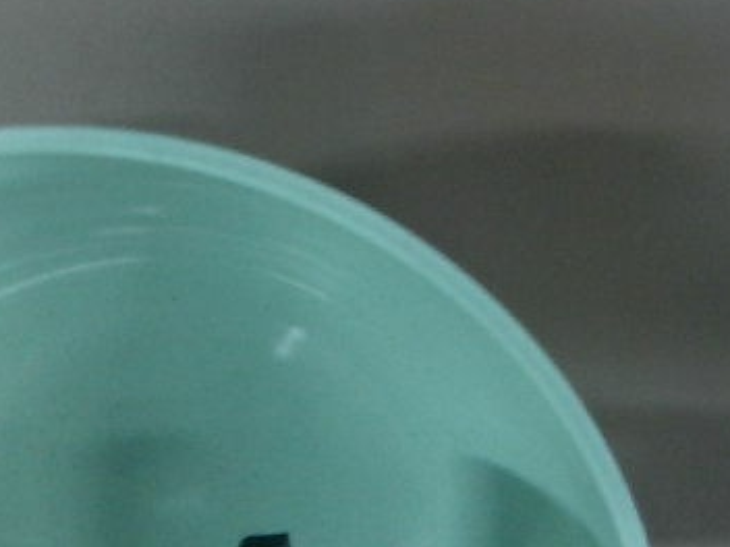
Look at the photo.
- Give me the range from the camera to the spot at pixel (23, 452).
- Around 183 mm
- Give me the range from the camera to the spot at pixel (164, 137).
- Around 185 mm
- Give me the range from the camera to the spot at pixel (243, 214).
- Around 163 mm
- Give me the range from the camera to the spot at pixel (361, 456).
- Around 182 mm
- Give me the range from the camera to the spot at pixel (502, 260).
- Around 184 mm
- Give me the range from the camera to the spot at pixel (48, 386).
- Around 180 mm
